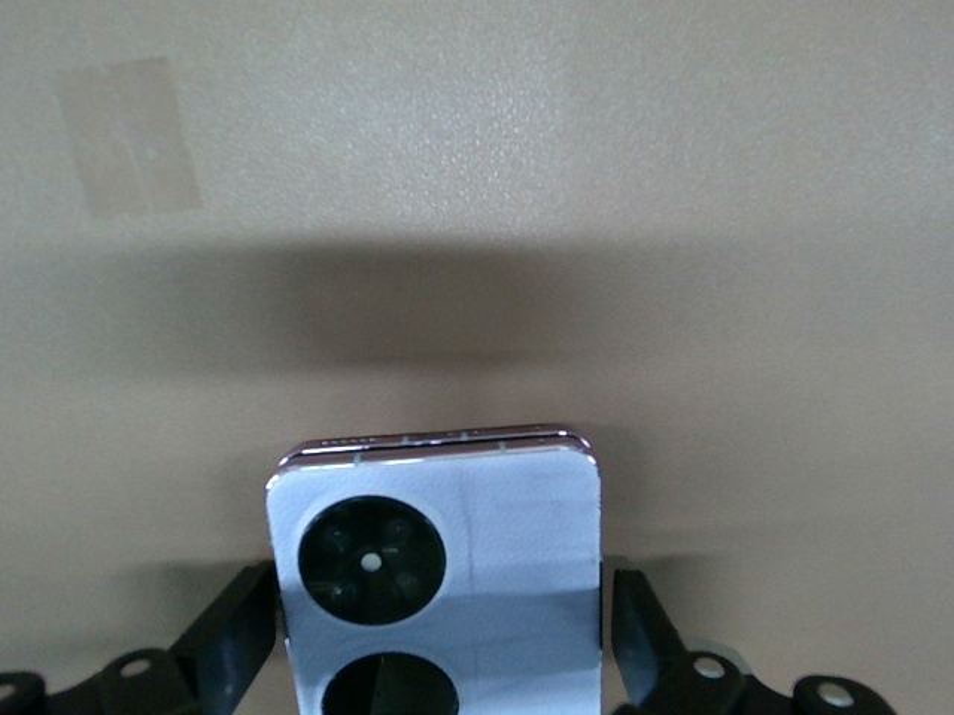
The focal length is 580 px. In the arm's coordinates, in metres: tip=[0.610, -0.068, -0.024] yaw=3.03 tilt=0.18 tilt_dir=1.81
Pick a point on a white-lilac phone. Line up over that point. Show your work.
White-lilac phone: at (441, 575)
Spot straight below the gripper: (445, 582)
Error right in the image ≈ -0.001 m
Error up in the image ≈ 0.023 m
Image right, in the arm's axes = (cos(yaw), sin(yaw)) = (cos(3.03), sin(3.03)) = (-0.994, 0.111)
Image up, in the arm's axes = (-sin(yaw), cos(yaw)) = (-0.111, -0.994)
Move = error right × image right + error up × image up = -0.001 × (-0.994, 0.111) + 0.023 × (-0.111, -0.994) = (-0.002, -0.023) m
Goal = tip + move = (0.610, -0.068) + (-0.002, -0.023) = (0.608, -0.091) m
Distance to move = √((-0.002)² + (-0.023)²) = 0.023 m
Already lined up (within 0.02 m)? 0.023 ≥ 0.02, so no
